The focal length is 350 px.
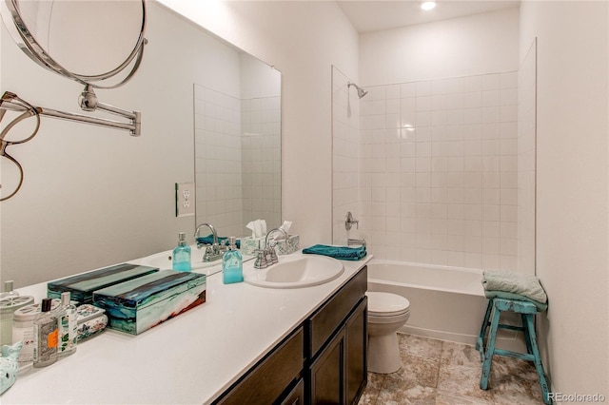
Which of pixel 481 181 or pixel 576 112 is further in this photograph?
pixel 481 181

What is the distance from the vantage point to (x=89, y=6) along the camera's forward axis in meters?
1.04

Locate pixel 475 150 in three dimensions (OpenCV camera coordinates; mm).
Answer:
(1609, -488, 3330)

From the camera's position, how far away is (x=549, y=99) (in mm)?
2121

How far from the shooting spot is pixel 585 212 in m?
1.50

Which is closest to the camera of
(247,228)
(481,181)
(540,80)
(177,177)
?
(177,177)

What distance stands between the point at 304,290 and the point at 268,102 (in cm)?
114

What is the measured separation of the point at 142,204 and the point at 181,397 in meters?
0.78

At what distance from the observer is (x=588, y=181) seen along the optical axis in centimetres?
147

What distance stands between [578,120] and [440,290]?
5.46ft

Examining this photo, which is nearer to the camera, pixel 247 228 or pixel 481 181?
pixel 247 228

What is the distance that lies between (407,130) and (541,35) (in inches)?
55.7

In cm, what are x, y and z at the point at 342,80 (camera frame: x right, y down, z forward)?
(34, -111, 320)

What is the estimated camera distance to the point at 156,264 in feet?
4.53

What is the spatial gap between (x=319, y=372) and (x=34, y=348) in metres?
0.92

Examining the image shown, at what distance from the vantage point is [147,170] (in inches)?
52.3

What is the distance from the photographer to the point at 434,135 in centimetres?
347

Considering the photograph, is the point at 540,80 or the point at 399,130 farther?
the point at 399,130

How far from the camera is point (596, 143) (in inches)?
54.3

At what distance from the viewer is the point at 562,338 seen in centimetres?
181

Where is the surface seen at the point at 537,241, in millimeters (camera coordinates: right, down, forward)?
(1645, 272, 2500)

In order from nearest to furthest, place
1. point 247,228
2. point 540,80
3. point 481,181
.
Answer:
point 247,228
point 540,80
point 481,181

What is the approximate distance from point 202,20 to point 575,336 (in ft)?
7.29
